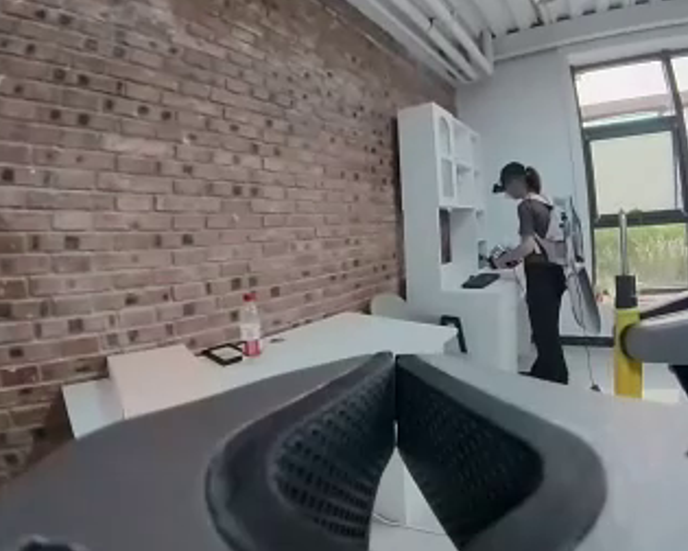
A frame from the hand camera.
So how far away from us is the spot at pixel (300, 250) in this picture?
156.4 cm
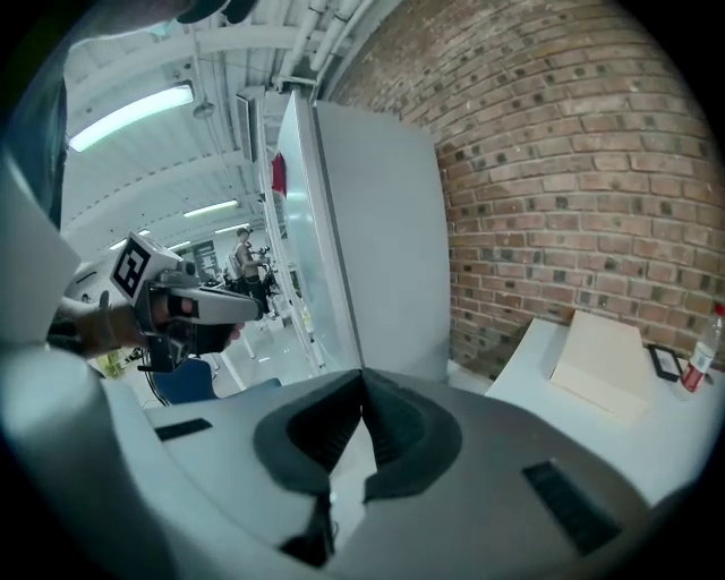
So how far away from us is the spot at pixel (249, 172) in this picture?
268.2 cm
